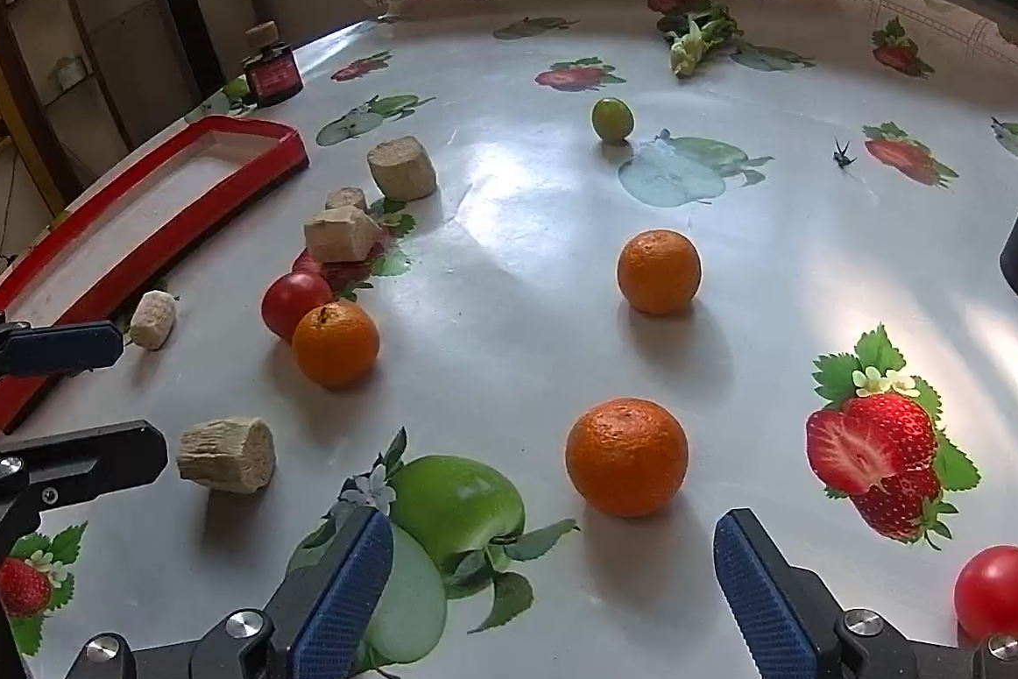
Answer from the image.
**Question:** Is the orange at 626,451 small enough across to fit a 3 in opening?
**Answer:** Yes.

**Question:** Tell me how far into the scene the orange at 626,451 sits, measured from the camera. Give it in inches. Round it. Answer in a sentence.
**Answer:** From the lens, the orange at 626,451 is about 6 in away.

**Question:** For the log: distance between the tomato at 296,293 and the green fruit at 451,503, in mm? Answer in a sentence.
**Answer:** The distance separating the tomato at 296,293 and the green fruit at 451,503 is roughly 120 mm.

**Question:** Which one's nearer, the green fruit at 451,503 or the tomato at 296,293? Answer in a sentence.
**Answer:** Of the tomato at 296,293 and the green fruit at 451,503, the one nearer the lens is the green fruit.

